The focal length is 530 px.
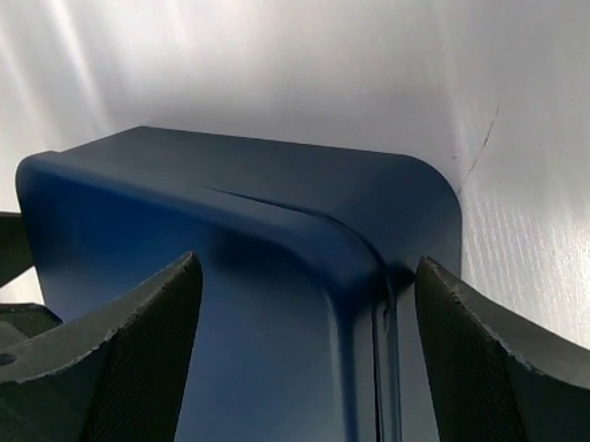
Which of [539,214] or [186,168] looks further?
[186,168]

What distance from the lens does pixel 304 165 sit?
0.593 ft

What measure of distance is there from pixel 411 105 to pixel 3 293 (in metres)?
0.419

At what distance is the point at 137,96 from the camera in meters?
0.254

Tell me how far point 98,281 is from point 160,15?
114 mm

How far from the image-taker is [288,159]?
189 mm

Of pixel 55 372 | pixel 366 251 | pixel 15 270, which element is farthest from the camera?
pixel 15 270

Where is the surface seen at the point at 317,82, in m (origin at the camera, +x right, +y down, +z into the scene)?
(0.008, -0.050, 0.189)

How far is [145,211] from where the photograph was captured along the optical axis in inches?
6.79

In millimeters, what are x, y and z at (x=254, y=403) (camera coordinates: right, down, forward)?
(-13, 57, 168)

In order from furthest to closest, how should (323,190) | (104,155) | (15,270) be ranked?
(15,270) → (104,155) → (323,190)

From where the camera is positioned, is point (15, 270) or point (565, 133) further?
point (15, 270)

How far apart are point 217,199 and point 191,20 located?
0.096 meters

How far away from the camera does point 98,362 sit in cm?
8.1

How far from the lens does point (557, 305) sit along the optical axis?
0.556 feet

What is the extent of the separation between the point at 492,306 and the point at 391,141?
0.295 feet

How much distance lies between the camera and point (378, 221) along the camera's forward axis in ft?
0.481

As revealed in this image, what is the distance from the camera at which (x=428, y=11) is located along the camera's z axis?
0.155m

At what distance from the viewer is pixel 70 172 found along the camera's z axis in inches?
7.93

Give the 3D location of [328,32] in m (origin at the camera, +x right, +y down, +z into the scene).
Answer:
(0.012, -0.065, 0.178)
